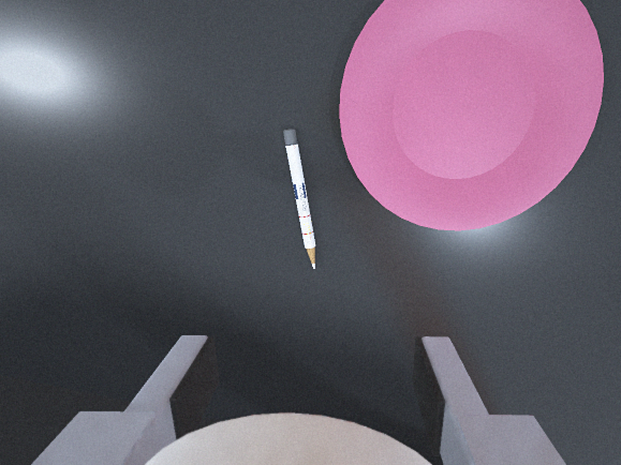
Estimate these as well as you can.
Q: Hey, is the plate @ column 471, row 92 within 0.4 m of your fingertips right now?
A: Yep
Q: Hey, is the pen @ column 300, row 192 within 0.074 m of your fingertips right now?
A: Nope
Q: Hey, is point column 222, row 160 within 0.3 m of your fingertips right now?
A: Yep
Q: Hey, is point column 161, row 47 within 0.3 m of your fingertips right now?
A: Yep
